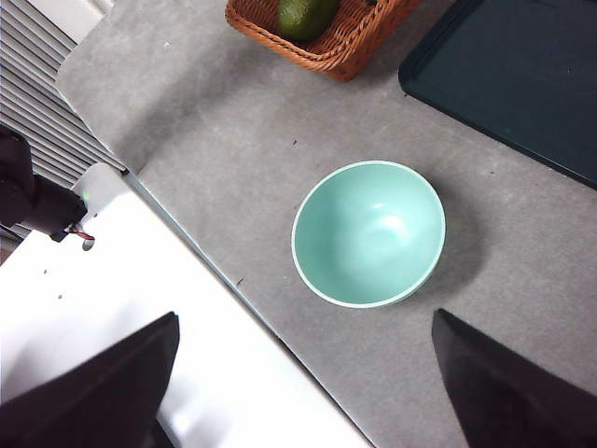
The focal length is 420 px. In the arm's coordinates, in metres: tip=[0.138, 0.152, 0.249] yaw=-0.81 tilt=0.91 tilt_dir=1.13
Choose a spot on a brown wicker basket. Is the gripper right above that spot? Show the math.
Brown wicker basket: pixel (340, 51)
Going straight down, the gripper lands at: (435, 391)
Offset right in the picture ≈ -0.038 m
Offset up in the picture ≈ 0.286 m
Picture right, in the arm's axes = (cos(yaw), sin(yaw)) = (cos(-0.81), sin(-0.81)) = (0.689, -0.724)
Picture up, in the arm's axes = (-sin(yaw), cos(yaw)) = (0.724, 0.689)
Move = offset right * picture right + offset up * picture up = -0.038 * (0.689, -0.724) + 0.286 * (0.724, 0.689) = (0.181, 0.225) m
Goal = tip + move = (0.138, 0.152) + (0.181, 0.225) = (0.319, 0.377) m
Distance to move = sqrt(0.181^2 + 0.225^2) = 0.289 m
Lined up (within 0.02 m)? 0.289 >= 0.02, so no
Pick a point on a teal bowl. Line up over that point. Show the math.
Teal bowl: pixel (369, 226)
Going straight down, the gripper lands at: (435, 391)
Offset right in the picture ≈ -0.037 m
Offset up in the picture ≈ 0.135 m
Picture right, in the arm's axes = (cos(yaw), sin(yaw)) = (cos(-0.81), sin(-0.81)) = (0.689, -0.724)
Picture up, in the arm's axes = (-sin(yaw), cos(yaw)) = (0.724, 0.689)
Move = offset right * picture right + offset up * picture up = -0.037 * (0.689, -0.724) + 0.135 * (0.724, 0.689) = (0.072, 0.120) m
Goal = tip + move = (0.138, 0.152) + (0.072, 0.120) = (0.210, 0.272) m
Distance to move = sqrt(0.072^2 + 0.120^2) = 0.140 m
Lined up already (within 0.02 m)? 0.140 >= 0.02, so no
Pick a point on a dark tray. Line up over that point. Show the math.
Dark tray: pixel (506, 65)
Going straight down, the gripper lands at: (435, 391)
Offset right in the picture ≈ 0.099 m
Offset up in the picture ≈ 0.271 m
Picture right, in the arm's axes = (cos(yaw), sin(yaw)) = (cos(-0.81), sin(-0.81)) = (0.689, -0.724)
Picture up, in the arm's axes = (-sin(yaw), cos(yaw)) = (0.724, 0.689)
Move = offset right * picture right + offset up * picture up = 0.099 * (0.689, -0.724) + 0.271 * (0.724, 0.689) = (0.264, 0.115) m
Goal = tip + move = (0.138, 0.152) + (0.264, 0.115) = (0.402, 0.267) m
Distance to move = sqrt(0.264^2 + 0.115^2) = 0.288 m
Lined up already (within 0.02 m)? 0.288 >= 0.02, so no
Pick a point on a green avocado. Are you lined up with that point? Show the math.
Green avocado: pixel (303, 19)
Going straight down, the gripper lands at: (435, 391)
Offset right in the picture ≈ -0.081 m
Offset up in the picture ≈ 0.363 m
Picture right, in the arm's axes = (cos(yaw), sin(yaw)) = (cos(-0.81), sin(-0.81)) = (0.689, -0.724)
Picture up, in the arm's axes = (-sin(yaw), cos(yaw)) = (0.724, 0.689)
Move = offset right * picture right + offset up * picture up = -0.081 * (0.689, -0.724) + 0.363 * (0.724, 0.689) = (0.207, 0.309) m
Goal = tip + move = (0.138, 0.152) + (0.207, 0.309) = (0.345, 0.461) m
Distance to move = sqrt(0.207^2 + 0.309^2) = 0.372 m
Lined up (within 0.02 m)? 0.372 >= 0.02, so no
